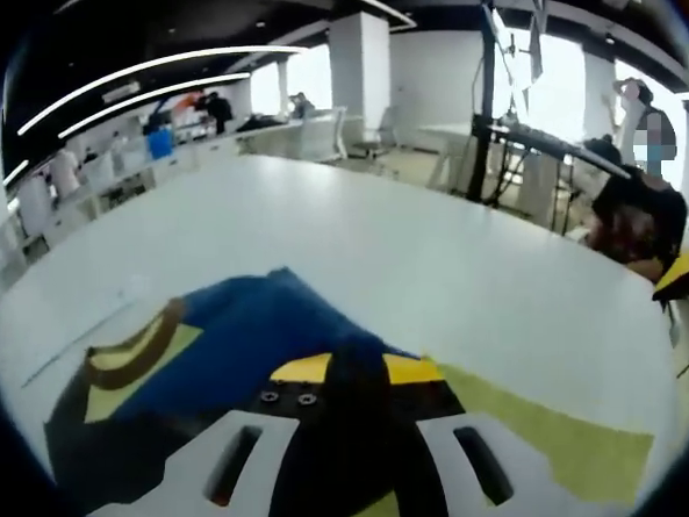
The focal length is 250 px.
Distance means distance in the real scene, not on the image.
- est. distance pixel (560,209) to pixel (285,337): 3.298 meters.
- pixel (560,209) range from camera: 2.066 meters.
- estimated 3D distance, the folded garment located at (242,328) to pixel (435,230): 0.236 meters.
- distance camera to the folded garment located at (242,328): 0.166 meters.
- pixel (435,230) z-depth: 0.285 meters.
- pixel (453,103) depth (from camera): 3.345 meters.
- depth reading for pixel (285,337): 0.159 meters.
